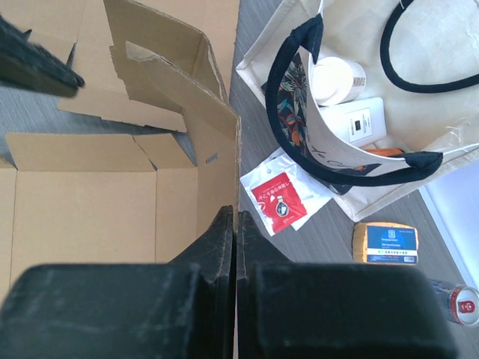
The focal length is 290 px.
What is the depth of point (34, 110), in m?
0.405
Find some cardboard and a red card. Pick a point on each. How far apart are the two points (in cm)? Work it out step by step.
Cardboard: at (62, 24), depth ≈ 43.2 cm
Red card: at (277, 196), depth ≈ 47.6 cm
Difference in the image plane ≈ 41.5 cm
Depth difference = 47.6 - 43.2 = 4.4 cm
Straight-line distance = √(difference in the image plane² + depth difference²) = √(41.5² + 4.4²) = 41.7 cm
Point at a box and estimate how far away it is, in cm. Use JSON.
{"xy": [103, 198], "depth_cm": 38.1}
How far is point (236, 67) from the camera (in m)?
0.496
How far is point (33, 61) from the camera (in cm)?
9.2
